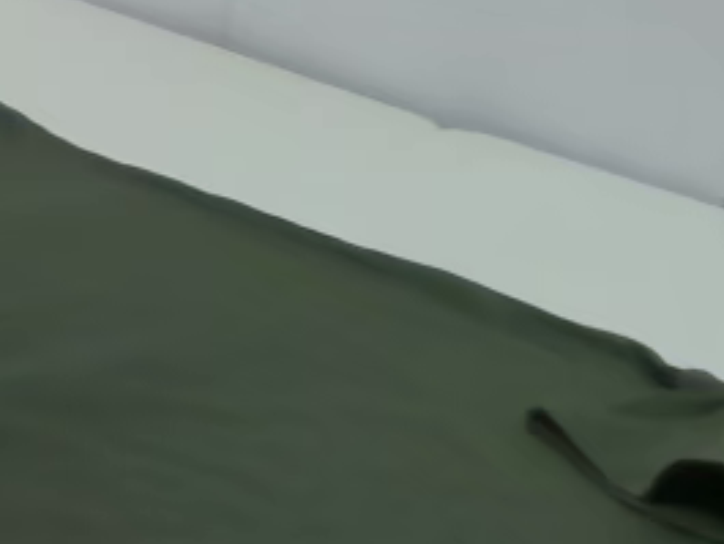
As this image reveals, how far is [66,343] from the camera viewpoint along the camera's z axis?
600 mm

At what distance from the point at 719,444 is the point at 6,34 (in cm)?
64.5

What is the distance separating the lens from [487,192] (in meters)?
0.93

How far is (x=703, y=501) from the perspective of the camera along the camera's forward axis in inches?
22.46

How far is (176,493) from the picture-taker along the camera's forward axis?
0.50 metres

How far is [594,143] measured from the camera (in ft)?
3.42

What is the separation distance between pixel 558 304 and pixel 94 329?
9.45 inches

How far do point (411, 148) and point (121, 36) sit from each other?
261 millimetres

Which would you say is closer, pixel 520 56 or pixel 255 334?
pixel 255 334

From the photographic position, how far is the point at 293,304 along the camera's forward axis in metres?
0.68

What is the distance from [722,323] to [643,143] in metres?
0.26

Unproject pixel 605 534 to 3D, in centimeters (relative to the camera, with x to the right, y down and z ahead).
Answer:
(7.5, 8.2, 53.6)

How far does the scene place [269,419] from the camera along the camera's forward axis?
0.57 metres

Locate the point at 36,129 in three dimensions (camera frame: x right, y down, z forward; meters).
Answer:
(-0.172, -0.075, 0.869)

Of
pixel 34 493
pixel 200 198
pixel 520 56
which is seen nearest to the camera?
pixel 34 493

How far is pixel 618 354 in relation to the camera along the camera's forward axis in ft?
2.32

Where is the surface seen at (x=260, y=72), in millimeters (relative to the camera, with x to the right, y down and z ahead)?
(-68, -136, 1125)

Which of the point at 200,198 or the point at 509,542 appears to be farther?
the point at 200,198

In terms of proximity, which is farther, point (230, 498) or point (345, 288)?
point (345, 288)

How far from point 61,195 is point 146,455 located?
0.913ft

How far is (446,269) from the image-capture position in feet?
2.56

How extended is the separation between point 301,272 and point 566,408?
0.15 m

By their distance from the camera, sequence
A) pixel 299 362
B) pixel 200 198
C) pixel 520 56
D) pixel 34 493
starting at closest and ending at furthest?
pixel 34 493 < pixel 299 362 < pixel 200 198 < pixel 520 56
